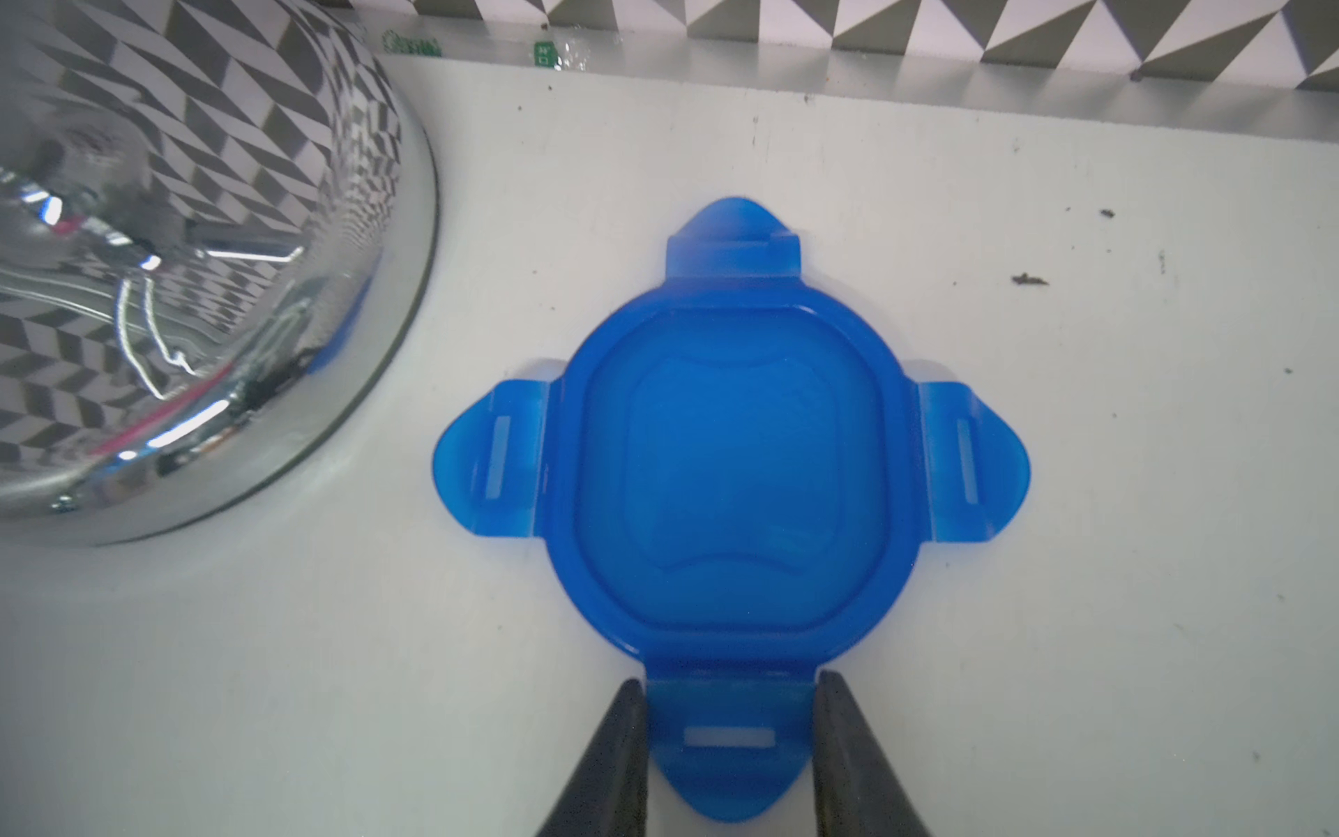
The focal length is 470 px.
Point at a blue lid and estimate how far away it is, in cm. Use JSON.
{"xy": [732, 469], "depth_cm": 10.3}
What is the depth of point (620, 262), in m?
0.128
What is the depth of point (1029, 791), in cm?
9.1
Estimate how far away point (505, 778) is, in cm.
9.4
